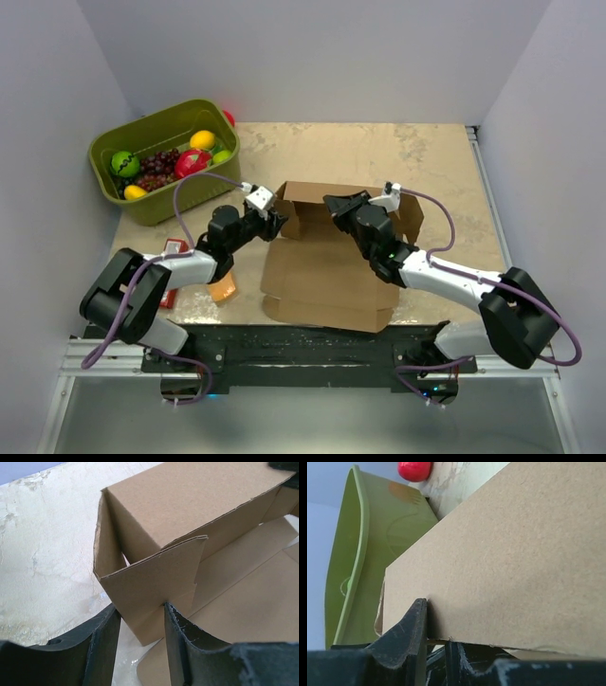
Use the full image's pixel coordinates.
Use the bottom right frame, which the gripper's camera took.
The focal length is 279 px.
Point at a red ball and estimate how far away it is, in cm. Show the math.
Location: (415, 463)
Edge pixels: (398, 464), (433, 464)
Size in pixels = 433 - 398 = 35 px
Real size ≈ 7.6 cm
Depth = focal length × real size / size in pixels = 279 × 7.6 / 35 = 60.6 cm
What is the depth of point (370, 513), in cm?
42.3
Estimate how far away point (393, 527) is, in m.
0.437
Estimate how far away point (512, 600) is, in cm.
8.8
